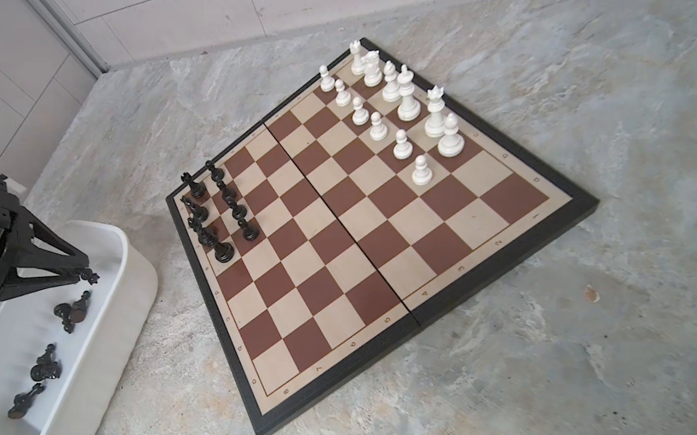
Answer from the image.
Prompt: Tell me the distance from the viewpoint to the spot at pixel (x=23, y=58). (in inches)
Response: 23.6 in

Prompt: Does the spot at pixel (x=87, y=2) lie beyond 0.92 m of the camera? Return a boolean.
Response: false

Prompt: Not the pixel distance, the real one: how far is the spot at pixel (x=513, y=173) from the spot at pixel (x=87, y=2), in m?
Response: 0.717 m

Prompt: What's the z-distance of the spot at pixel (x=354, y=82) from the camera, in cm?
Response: 42.7 cm

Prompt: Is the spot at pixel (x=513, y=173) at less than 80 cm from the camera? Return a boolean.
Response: true

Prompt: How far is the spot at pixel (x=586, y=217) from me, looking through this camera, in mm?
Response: 307 mm

